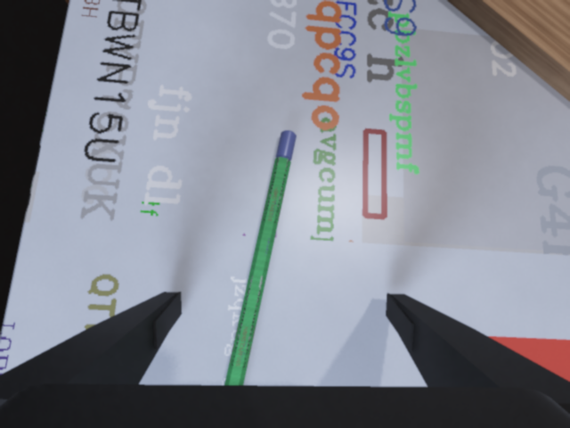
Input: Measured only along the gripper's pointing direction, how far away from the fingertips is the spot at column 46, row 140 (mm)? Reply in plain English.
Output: Counting only the direction the gripper points, the spot at column 46, row 140 is ahead of the jaw tips by 21 mm.
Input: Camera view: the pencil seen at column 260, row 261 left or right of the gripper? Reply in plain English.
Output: Relative to the gripper, the pencil seen at column 260, row 261 is on the left.
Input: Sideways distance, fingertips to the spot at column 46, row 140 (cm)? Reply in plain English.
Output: Compared with the fingertips, the spot at column 46, row 140 sits off to the side by 11.1 cm to the left.
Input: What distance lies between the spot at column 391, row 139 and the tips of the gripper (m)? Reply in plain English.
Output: The Euclidean distance from the gripper fingertips to the spot at column 391, row 139 is 0.096 m.
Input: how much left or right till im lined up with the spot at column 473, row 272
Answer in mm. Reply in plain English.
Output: Taken left-right from the claw, the spot at column 473, row 272 is located 90 mm to the right.
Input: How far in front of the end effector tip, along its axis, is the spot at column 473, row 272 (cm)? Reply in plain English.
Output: The approach depth from the fingertips to the spot at column 473, row 272 is about 1.5 cm.
